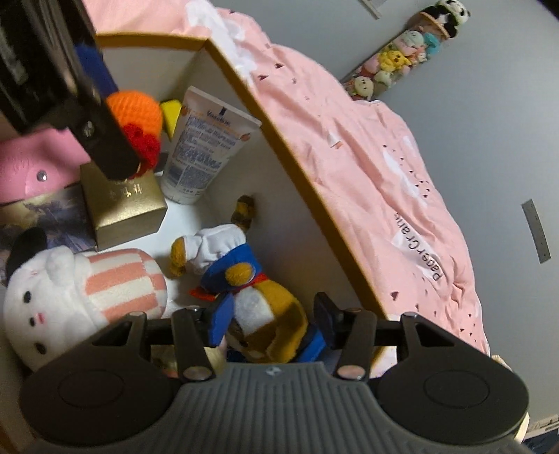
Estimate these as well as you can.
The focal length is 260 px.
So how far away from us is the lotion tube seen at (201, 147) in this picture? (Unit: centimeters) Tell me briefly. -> Looks like 19 centimeters.
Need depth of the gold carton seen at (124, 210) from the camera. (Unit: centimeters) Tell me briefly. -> Maybe 16 centimeters.
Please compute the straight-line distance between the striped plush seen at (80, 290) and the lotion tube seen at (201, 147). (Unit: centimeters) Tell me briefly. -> Best guess: 14 centimeters.
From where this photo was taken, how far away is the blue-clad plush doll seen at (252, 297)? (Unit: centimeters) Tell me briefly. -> 16 centimeters.
